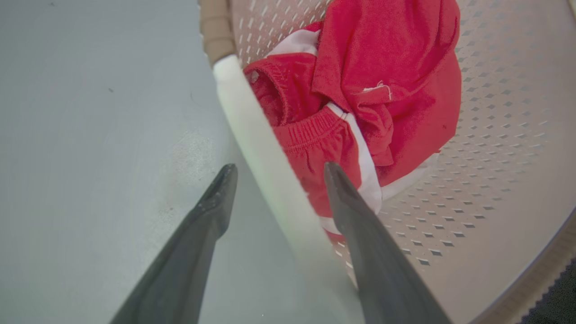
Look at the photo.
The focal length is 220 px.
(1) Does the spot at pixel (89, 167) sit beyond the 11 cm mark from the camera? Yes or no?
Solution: Yes
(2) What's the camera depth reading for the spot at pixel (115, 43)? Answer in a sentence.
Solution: It's roughly 22.5 cm from the lens.
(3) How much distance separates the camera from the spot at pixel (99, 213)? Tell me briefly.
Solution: 22.3 cm, roughly.
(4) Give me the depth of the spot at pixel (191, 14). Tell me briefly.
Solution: 24.1 cm or so.
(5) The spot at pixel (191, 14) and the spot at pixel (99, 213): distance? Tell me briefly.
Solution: Around 23.6 cm, point to point.
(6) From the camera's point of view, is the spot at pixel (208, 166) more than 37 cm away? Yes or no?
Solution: No
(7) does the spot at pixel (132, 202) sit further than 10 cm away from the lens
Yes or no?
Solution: Yes
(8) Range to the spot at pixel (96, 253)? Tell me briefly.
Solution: 22.2 cm, roughly.
